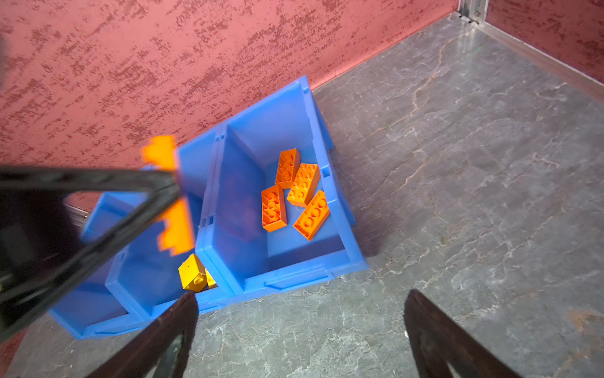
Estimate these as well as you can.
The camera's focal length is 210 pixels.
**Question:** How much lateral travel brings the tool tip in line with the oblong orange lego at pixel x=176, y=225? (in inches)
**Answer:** 2.7 in to the left, roughly.

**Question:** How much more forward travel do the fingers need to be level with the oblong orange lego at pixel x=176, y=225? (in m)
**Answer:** 0.037 m.

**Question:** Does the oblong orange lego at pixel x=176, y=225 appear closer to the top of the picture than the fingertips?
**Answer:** Yes.

